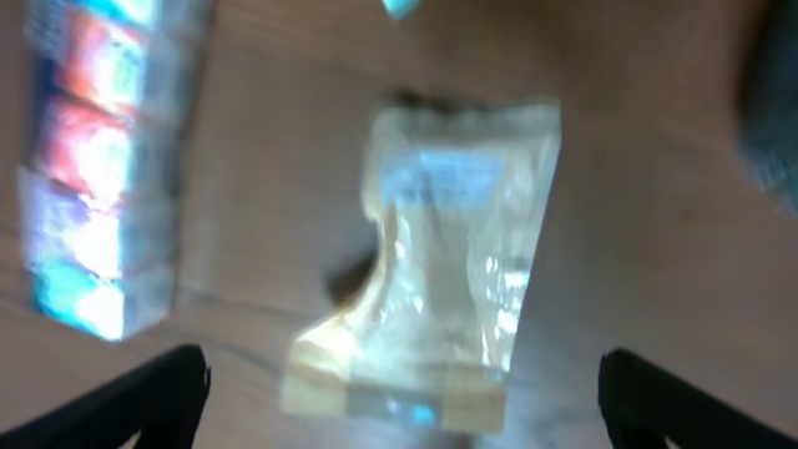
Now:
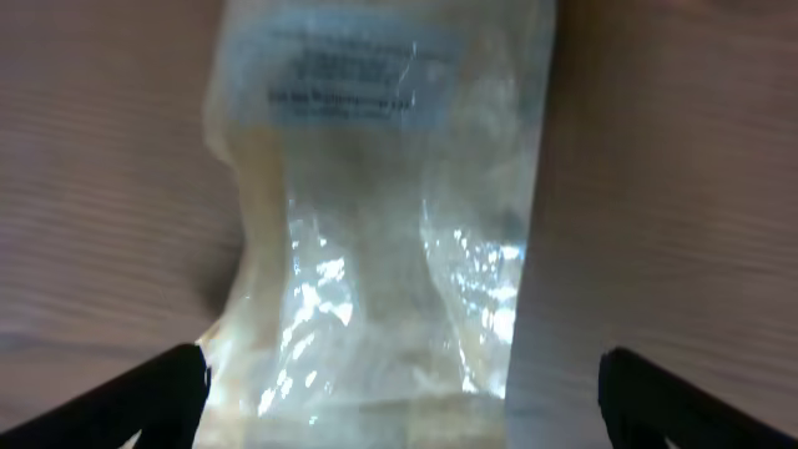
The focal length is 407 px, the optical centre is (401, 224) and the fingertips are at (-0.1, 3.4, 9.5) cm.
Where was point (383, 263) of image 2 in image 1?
[443, 280]
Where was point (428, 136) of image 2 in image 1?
[476, 208]
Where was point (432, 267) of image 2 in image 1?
[471, 286]
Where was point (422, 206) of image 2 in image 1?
[469, 249]
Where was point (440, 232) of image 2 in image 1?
[478, 265]
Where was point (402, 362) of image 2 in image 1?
[447, 339]
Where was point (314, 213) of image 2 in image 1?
[411, 250]
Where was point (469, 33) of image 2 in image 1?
[507, 155]
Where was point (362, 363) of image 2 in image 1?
[423, 336]
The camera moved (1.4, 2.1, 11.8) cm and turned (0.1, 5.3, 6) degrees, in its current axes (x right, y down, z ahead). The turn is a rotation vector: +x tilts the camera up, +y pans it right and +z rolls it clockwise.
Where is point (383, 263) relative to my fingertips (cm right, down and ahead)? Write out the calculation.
Same point in image 1: (443, 280)
Lens distortion: small
Without the rotation = (443, 280) rotated by (-0.1, -5.3, -6) degrees = (411, 278)
Disparity in x = 411 − 383 = 28 px
Pixels from centre = 411 − 401 = 10 px
Depth = (focal length × move right − pixels from centre × move ahead) / disparity = (407 × 1.4 − 10 × 11.8) / 28 = (569.8 − 118) / 28 = 451.8 / 28 = 16.1 cm
Right of the camera = (x − centre x) × depth / focal length = (383 − 401) × 16.1 / 407 = -0.7 cm
Down from the camera = (y − centre y) × depth / focal length = (263 − 224) × 16.1 / 407 = 1.5 cm
Offset = (right, down, depth) − fingertips = (-0.7, 1.5, 16.1) − (-0.1, 3.4, 9.5) = (-0.6, -1.9, 6.6) cm
Between the fingers? no
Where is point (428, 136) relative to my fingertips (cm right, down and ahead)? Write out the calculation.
Same point in image 1: (476, 208)
Lens distortion: small
Without the rotation = (476, 208) rotated by (-0.1, -5.3, -6) degrees = (436, 203)
Disparity in y = 203 − 136 = 67 px
Pixels from centre = 203 − 224 = -21 px
Depth = (focal length × move down − pixels from centre × move ahead) / disparity = (407 × 2.1 − (-21) × 11.8) / 67 = (854.7 − (-247.8)) / 67 = 1102.5 / 67 = 16.5 cm
Right of the camera = (x − centre x) × depth / focal length = (428 − 401) × 16.5 / 407 = 1.1 cm
Down from the camera = (y − centre y) × depth / focal length = (136 − 224) × 16.5 / 407 = -3.6 cm
Offset = (right, down, depth) − fingertips = (1.1, -3.6, 16.5) − (-0.1, 3.4, 9.5) = (1.2, -7.0, 7.0) cm
Between the fingers? no
